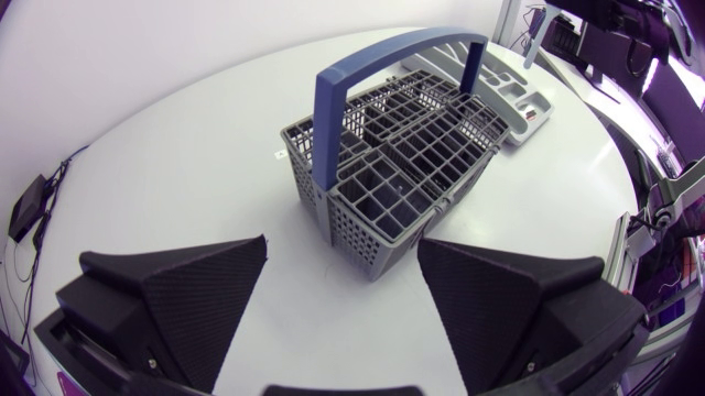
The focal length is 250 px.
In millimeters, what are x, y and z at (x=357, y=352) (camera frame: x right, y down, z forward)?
(16, 177, 211)

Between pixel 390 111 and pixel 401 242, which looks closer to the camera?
pixel 401 242

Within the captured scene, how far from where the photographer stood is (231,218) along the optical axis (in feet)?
1.00

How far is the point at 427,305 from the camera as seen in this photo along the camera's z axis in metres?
0.24

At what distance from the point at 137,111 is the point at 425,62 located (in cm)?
71.7

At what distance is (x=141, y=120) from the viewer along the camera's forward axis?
1.466 ft

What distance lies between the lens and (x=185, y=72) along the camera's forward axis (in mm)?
501

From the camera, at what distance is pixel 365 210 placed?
19.2 centimetres

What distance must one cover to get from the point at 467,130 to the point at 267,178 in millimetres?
266

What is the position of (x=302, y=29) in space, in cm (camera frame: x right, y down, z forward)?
(-11.2, -42.3, 60.5)

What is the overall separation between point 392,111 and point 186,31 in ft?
1.76

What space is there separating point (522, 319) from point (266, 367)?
10.17 inches

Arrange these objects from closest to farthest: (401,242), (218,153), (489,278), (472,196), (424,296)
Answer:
(489,278)
(401,242)
(424,296)
(472,196)
(218,153)

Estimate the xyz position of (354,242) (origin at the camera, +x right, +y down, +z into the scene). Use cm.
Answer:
(1.0, 5.5, 21.2)

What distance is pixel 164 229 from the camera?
0.29 m

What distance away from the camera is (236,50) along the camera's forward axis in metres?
0.55

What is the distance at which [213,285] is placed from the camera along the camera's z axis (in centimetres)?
6.2

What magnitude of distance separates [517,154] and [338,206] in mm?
386

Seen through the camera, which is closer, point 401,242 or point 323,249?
point 401,242

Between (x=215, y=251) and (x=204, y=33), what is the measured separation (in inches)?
24.36

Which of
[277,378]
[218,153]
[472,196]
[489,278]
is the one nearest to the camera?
[489,278]

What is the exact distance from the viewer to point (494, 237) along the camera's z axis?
28.7 centimetres

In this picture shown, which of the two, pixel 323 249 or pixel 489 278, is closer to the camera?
pixel 489 278
